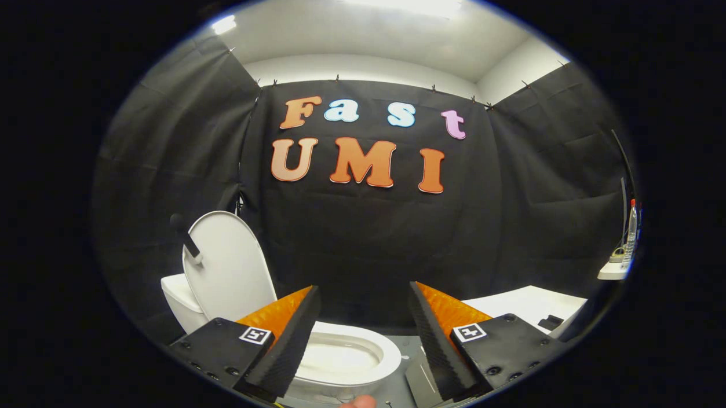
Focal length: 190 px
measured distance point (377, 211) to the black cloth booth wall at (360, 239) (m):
0.24
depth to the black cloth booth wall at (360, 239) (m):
1.22
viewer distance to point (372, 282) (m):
1.22
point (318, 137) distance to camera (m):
1.25
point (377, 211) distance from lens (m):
1.21
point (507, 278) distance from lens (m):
1.08
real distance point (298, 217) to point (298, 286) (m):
0.64
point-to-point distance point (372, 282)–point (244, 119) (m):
1.79
